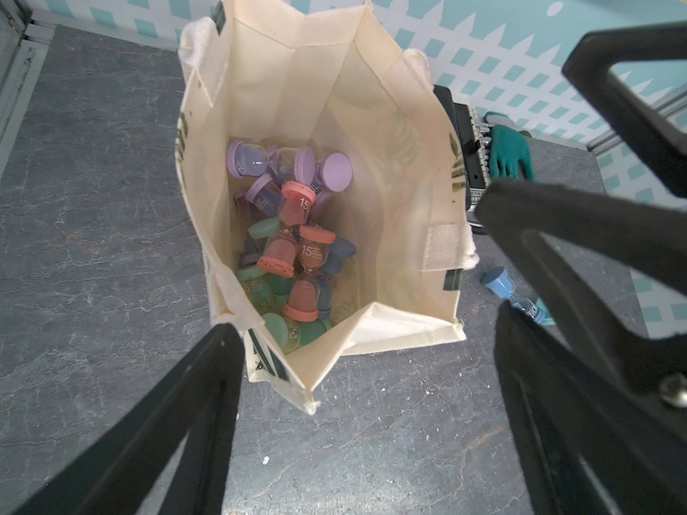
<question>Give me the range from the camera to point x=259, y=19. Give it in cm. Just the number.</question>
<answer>21.1</answer>
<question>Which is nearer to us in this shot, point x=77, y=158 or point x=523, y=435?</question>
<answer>point x=523, y=435</answer>
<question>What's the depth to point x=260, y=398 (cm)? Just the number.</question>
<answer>37.0</answer>
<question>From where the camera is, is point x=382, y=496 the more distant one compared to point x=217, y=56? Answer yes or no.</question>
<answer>yes</answer>
